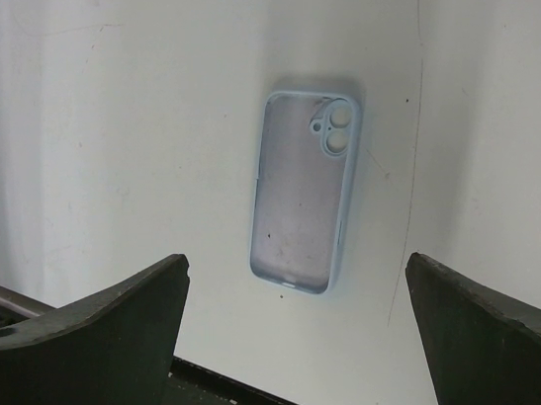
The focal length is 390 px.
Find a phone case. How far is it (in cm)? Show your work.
Location: (310, 138)
Endpoints: (292, 287), (315, 92)
Span in the image = √((315 - 292)² + (287 - 92)²) = 196 px
Actual span ≈ 15.2 cm
Depth = focal length · actual span / span in the image = 390 · 15.2 / 196 = 30.2 cm
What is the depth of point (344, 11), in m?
0.269
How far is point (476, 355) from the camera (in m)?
0.091
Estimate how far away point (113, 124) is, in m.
0.373
